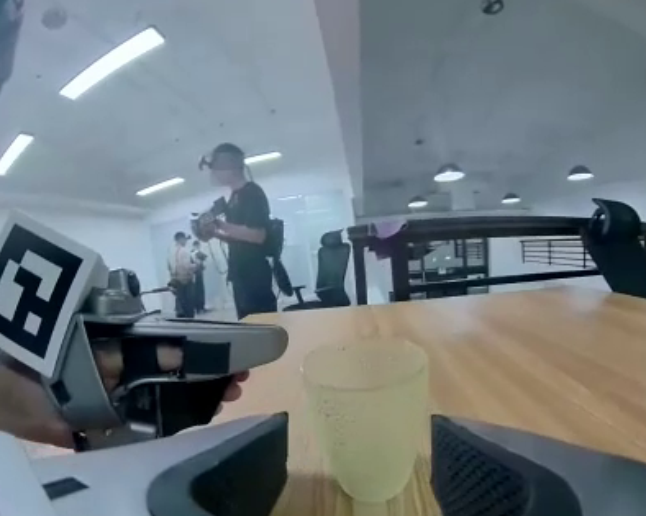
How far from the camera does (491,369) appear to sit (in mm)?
251

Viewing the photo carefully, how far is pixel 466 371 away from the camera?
26.1 centimetres

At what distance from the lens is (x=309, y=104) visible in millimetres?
3928

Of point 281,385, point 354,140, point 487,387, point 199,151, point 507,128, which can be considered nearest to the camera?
point 487,387

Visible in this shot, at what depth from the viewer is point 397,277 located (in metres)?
0.867

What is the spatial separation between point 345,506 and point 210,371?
0.127 meters

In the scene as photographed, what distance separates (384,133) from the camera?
4.455 meters

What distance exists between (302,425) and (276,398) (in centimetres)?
7.1

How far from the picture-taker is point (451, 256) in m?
6.888

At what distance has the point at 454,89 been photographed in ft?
10.462

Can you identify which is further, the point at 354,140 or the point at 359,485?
the point at 354,140

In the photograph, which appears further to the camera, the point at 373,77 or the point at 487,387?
the point at 373,77

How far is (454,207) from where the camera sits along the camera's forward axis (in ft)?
20.564

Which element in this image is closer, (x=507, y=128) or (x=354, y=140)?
(x=354, y=140)

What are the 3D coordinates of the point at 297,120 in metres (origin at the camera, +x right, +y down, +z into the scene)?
(-0.501, -2.514, 4.363)

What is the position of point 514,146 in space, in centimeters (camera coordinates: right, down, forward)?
(420.5, -273.8, 452.5)

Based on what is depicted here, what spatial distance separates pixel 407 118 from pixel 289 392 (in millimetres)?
4800

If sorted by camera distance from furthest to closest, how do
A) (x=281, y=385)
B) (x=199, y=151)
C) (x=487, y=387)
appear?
1. (x=199, y=151)
2. (x=281, y=385)
3. (x=487, y=387)

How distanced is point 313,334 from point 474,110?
4919 millimetres

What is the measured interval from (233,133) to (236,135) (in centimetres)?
7.7

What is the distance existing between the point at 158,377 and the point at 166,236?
706.1cm

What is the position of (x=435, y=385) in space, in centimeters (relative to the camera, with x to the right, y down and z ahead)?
(13.2, 15.0, 24.6)

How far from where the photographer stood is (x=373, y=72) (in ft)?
9.797
